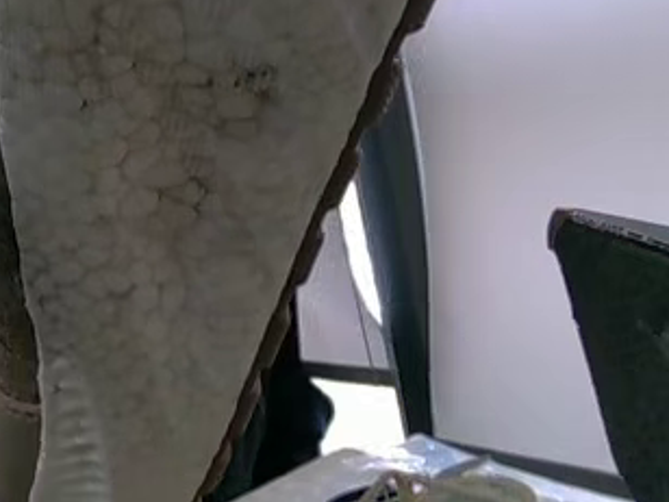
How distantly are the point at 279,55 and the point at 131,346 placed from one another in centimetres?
4.5

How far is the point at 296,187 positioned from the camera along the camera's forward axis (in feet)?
0.346

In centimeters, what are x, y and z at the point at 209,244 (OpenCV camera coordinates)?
(-1.6, -0.1, 10.7)

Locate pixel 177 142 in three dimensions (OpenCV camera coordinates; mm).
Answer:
(-18, -13, 97)

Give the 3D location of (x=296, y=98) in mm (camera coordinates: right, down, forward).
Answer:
(-5, -18, 98)

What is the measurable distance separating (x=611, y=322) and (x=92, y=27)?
0.215 feet

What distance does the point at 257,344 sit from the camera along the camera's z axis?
0.394 ft

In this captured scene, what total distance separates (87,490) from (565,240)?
73mm

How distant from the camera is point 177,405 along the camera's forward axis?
12.2 centimetres

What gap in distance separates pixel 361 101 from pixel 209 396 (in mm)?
49

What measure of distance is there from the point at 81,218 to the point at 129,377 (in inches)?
1.07

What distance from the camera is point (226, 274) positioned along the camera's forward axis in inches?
4.36

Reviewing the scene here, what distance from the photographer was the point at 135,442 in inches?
4.74

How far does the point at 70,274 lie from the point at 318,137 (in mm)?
35

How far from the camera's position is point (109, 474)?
11.9 cm

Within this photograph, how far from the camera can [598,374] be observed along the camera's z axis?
0.104m

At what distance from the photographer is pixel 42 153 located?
0.094 m

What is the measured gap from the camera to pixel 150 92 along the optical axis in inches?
3.63
